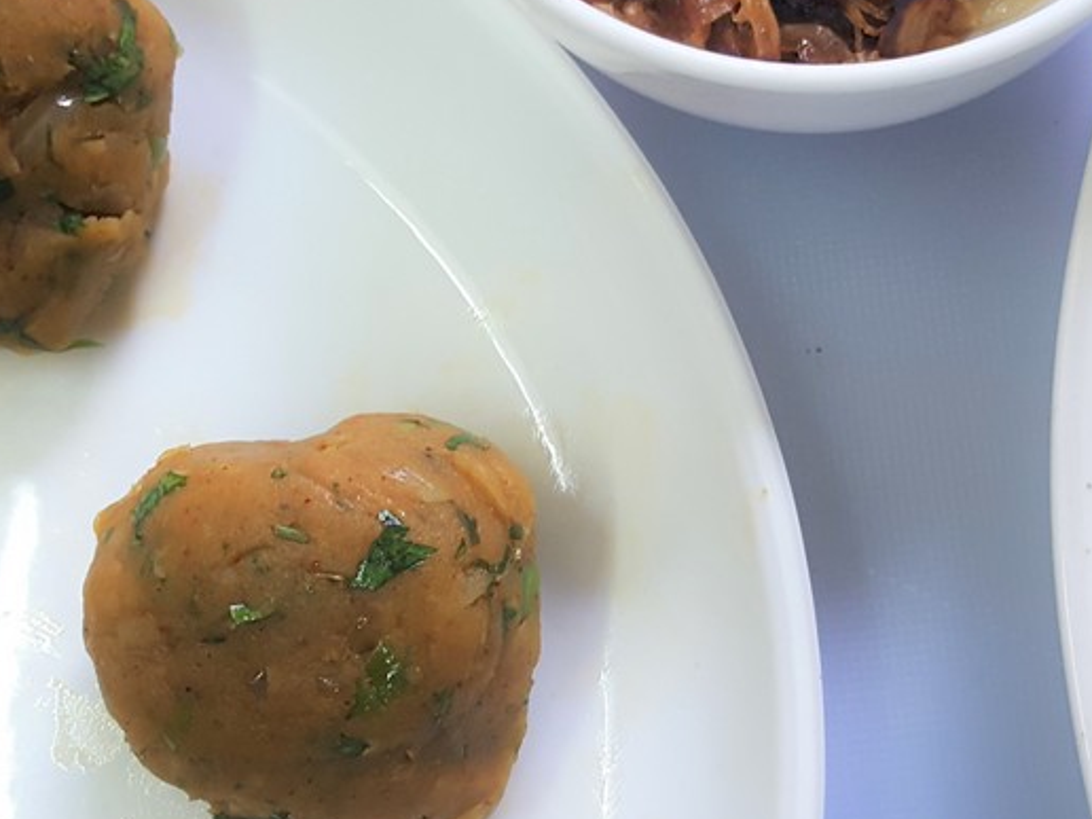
Work out how far the chopped coriander leaf located at (111, 62) is from the herb-flecked dough ball located at (322, 627).
1. 3 cm
2. 7 cm
3. 34 cm
4. 16 cm
Answer: 2
I'd like the distance from the camera to the point at (367, 788).
1. 11 cm
2. 22 cm
3. 45 cm
Answer: 2
What depth does the camera see the herb-flecked dough ball located at (322, 627) at?
1. 21 cm
2. 96 cm
3. 10 cm
4. 45 cm
Answer: 1
depth of the chopped coriander leaf located at (111, 62)
1. 10 cm
2. 15 cm
3. 6 cm
4. 23 cm
Answer: 4
Is the point at (866, 508) less than 20 cm from the camera?
1. Yes
2. No
Answer: 2
Less than 13 cm between the lens and the point at (1035, 295)?
1. Yes
2. No
Answer: 2
What's the z-distance of the point at (212, 695) from the camera?
1. 40 cm
2. 133 cm
3. 22 cm
4. 73 cm
Answer: 3
